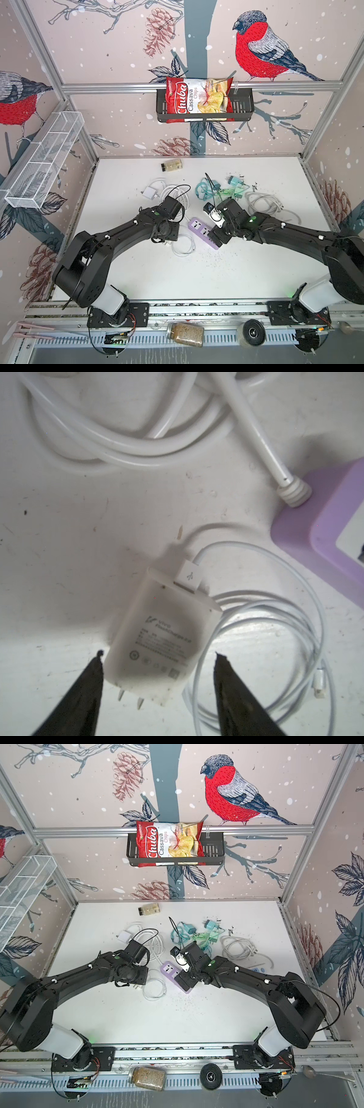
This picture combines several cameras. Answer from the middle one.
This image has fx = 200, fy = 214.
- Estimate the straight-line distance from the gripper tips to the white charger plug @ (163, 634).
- That's about 0.016 meters.
